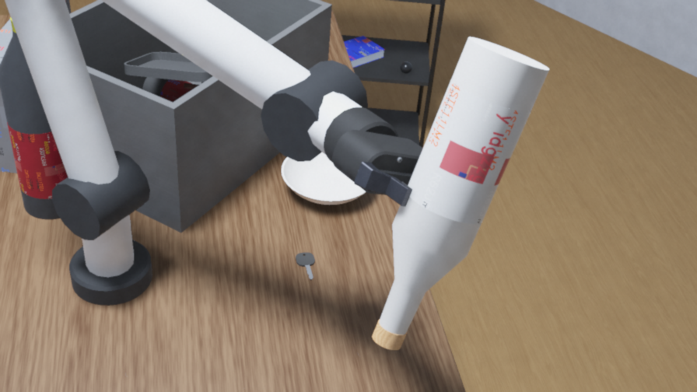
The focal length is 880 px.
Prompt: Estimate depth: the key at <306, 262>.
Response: 1.28 meters

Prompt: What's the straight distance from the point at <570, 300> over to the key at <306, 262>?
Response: 1.52 meters

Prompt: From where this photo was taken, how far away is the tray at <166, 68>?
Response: 1.45 meters

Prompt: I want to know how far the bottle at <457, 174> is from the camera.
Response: 0.77 meters

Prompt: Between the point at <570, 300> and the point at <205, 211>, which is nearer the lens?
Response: the point at <205, 211>

